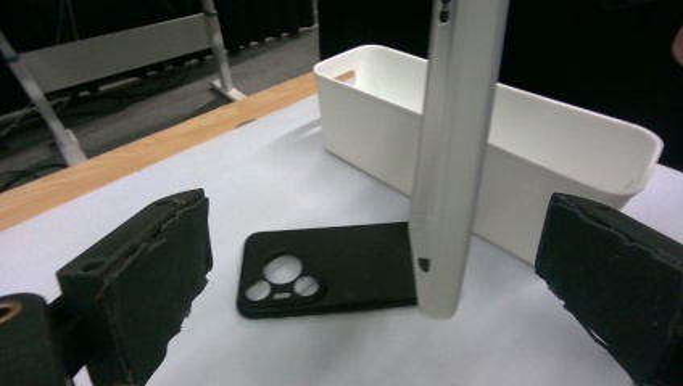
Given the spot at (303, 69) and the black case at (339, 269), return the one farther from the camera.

Probably the spot at (303, 69).

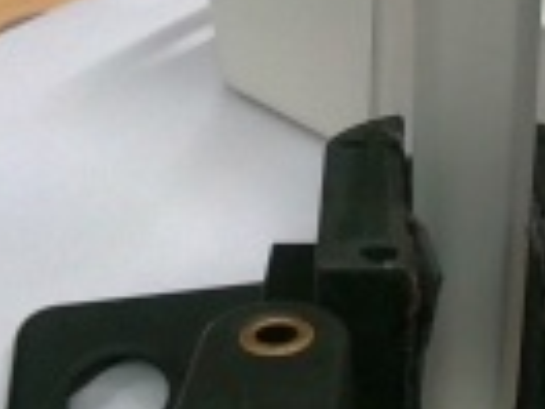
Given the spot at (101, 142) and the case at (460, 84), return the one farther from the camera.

Probably the spot at (101, 142).

